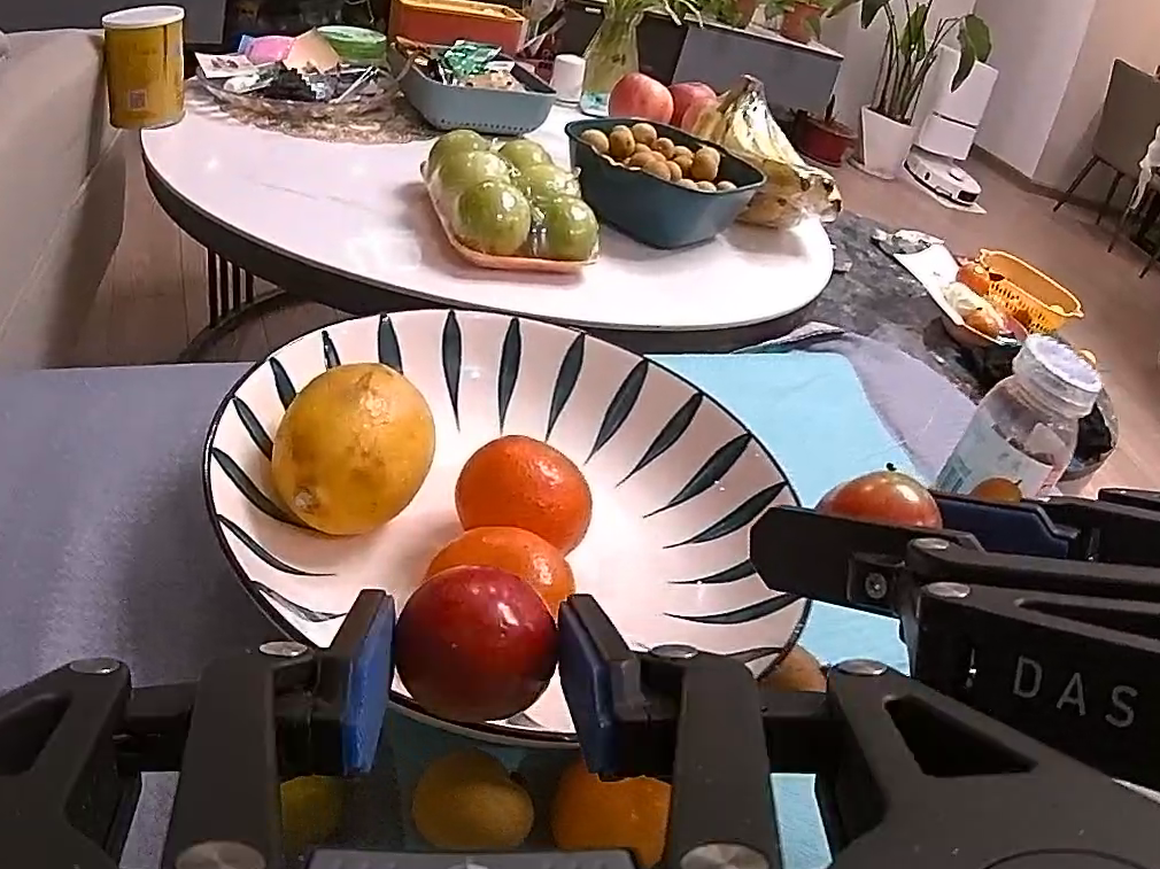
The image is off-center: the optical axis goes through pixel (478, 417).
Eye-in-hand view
Can you work out the 3D position of the yellow lemon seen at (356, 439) relative to the camera? Please use x right, y down, z forward and give the numbers in millimetres.
=> (-30, 7, 233)
Estimate where the small bottle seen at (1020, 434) is relative to the camera in 3D, returning x, y, z in millimetres with axes x right, y down, z forward.
=> (224, 8, 298)
From the gripper camera's point of view, where exactly is the tangerine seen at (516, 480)? Please answer with x, y, z in millimetres using the axes x right, y down, z forward.
=> (13, 18, 238)
